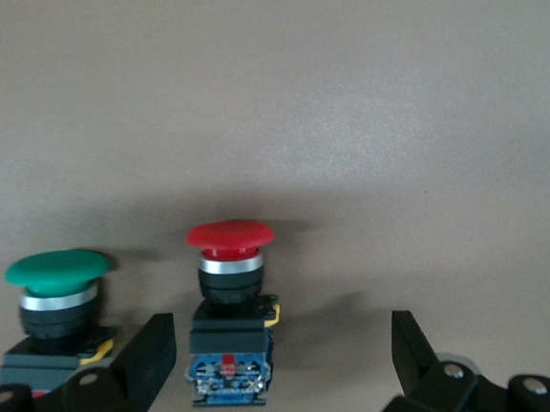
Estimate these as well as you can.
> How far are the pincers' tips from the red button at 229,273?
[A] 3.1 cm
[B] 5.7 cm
A
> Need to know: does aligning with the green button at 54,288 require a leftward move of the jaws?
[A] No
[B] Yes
B
